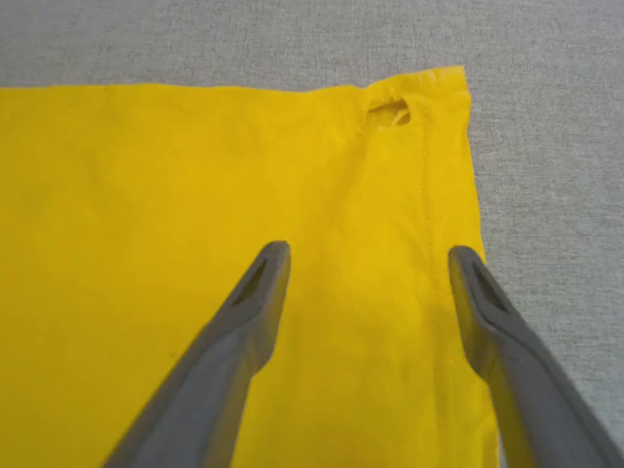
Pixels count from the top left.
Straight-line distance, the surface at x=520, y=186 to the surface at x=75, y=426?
16.1cm
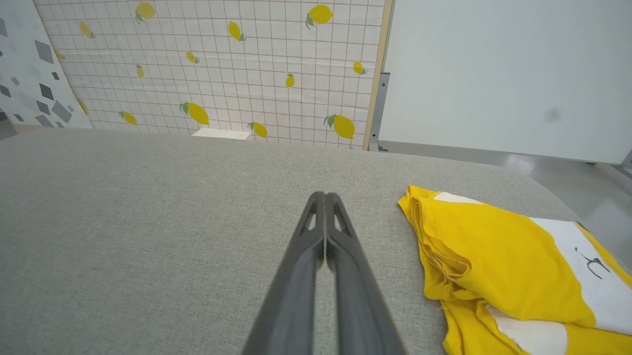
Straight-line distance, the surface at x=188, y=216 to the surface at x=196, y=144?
20.6cm
